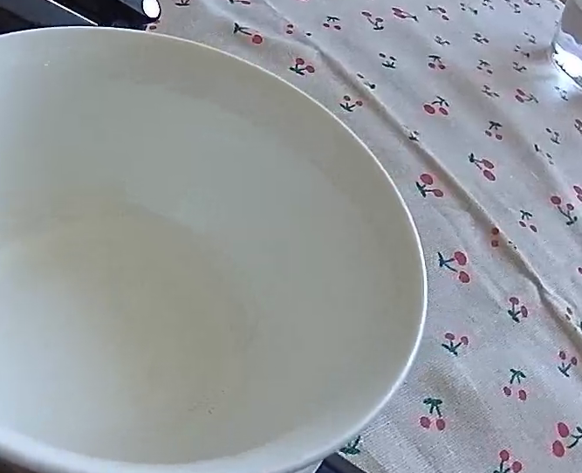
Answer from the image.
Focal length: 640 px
the spot at pixel x=414, y=71 distance from lens ... 34.5 cm
the spot at pixel x=361, y=42 distance from lens ... 35.1 cm
the spot at pixel x=527, y=52 distance from lens ... 41.2 cm
